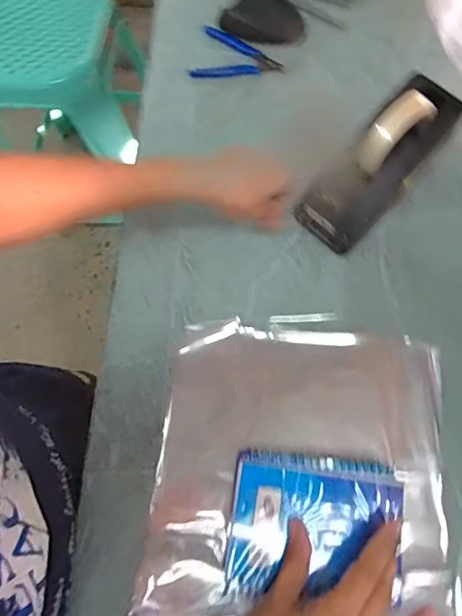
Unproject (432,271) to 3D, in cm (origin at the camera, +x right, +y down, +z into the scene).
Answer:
(23.2, -4.3, 53.2)

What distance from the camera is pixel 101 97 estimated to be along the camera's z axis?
3.300 feet

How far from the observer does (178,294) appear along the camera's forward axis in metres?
0.53

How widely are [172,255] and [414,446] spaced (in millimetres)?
304

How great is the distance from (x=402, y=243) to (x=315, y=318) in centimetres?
14.1

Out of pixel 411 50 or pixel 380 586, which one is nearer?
pixel 380 586

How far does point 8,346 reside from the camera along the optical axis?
26.48 inches

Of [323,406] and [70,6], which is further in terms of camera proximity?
[70,6]

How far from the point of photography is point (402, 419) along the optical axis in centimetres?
46.3

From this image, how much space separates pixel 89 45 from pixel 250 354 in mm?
839

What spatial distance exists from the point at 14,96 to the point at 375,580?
3.492 feet

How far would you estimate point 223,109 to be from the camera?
60.5 centimetres

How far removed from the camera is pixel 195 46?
62.4 centimetres

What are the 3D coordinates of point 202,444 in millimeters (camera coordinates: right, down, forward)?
(-22, 121, 490)

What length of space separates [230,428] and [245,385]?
0.04 m

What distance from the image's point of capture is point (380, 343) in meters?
0.48

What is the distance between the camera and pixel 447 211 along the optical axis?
541 millimetres

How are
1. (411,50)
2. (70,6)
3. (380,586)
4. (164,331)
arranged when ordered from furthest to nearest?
(70,6), (411,50), (164,331), (380,586)

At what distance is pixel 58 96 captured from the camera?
101.2 centimetres

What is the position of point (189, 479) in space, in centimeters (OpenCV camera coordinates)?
(-3.3, 14.8, 48.3)

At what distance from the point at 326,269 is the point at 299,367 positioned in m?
0.11

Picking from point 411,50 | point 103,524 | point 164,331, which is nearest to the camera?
point 103,524
